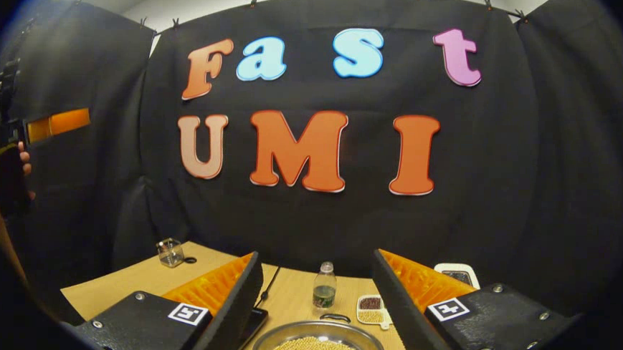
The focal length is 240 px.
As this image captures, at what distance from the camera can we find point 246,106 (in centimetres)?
79.9

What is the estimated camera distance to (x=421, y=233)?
757 mm

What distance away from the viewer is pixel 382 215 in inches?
30.50

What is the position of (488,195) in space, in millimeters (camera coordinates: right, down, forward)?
(659, 104, 673)

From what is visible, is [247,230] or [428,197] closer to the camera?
[428,197]

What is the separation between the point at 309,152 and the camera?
780 mm

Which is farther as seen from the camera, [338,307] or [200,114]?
[200,114]

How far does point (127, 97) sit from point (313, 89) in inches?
35.11

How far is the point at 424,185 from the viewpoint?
72.2cm

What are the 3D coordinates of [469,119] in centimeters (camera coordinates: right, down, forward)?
(55.6, -20.5, 64.4)

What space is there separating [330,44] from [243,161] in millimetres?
587

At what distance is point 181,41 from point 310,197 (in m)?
1.04

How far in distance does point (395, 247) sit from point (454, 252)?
0.26 metres

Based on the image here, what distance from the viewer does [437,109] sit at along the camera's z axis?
0.66 metres

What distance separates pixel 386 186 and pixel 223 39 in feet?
3.09

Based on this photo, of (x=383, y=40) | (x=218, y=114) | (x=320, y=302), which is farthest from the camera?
(x=218, y=114)

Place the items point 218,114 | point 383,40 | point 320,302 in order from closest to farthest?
point 320,302 < point 383,40 < point 218,114

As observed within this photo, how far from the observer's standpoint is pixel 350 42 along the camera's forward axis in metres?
0.68

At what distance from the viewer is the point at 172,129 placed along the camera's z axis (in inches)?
35.15

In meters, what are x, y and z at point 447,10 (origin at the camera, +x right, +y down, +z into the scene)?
(0.555, -0.732, 0.565)

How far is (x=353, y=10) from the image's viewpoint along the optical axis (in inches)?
25.54

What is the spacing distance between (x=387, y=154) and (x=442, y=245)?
468mm

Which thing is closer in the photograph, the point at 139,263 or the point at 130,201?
the point at 139,263
